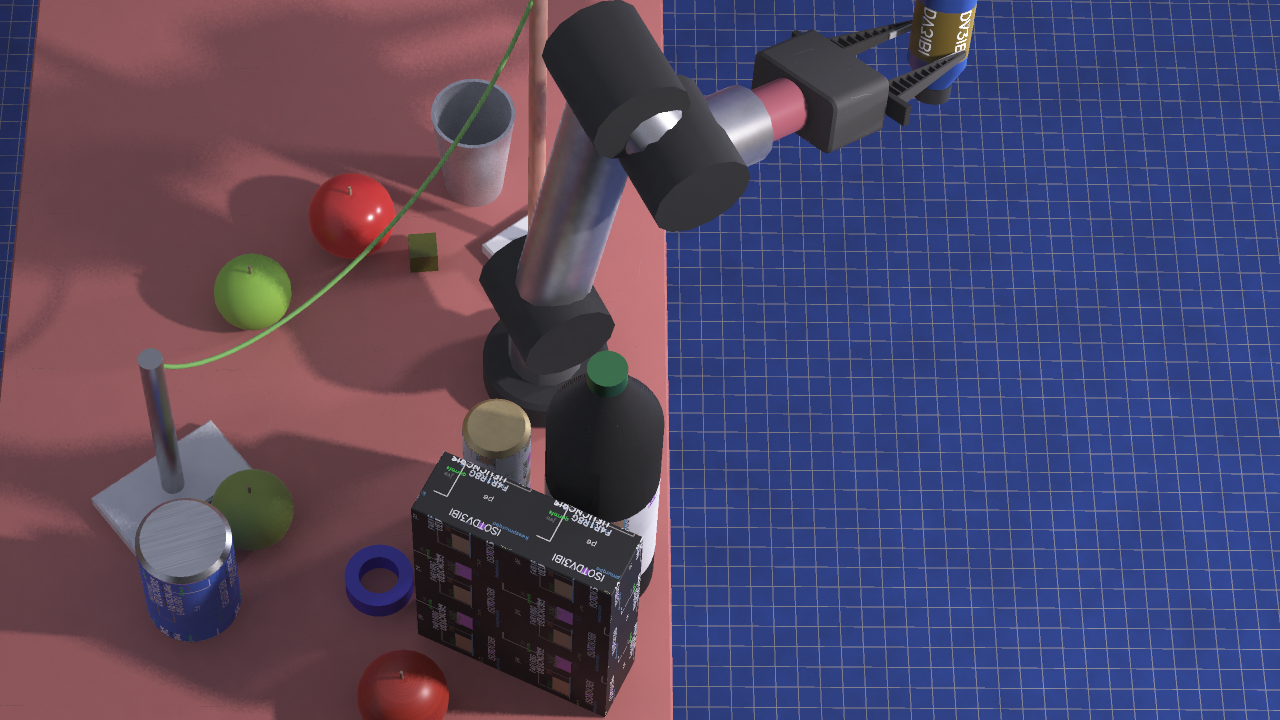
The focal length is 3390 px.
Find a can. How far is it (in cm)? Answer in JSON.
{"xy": [188, 569], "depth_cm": 257.4}
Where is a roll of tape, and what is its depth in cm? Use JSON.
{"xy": [385, 599], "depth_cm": 266.8}
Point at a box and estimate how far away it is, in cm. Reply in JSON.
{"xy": [526, 583], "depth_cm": 250.7}
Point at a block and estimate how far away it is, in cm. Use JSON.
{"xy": [423, 252], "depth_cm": 282.6}
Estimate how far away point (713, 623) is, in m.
3.50
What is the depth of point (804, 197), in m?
3.77
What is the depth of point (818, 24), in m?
3.88
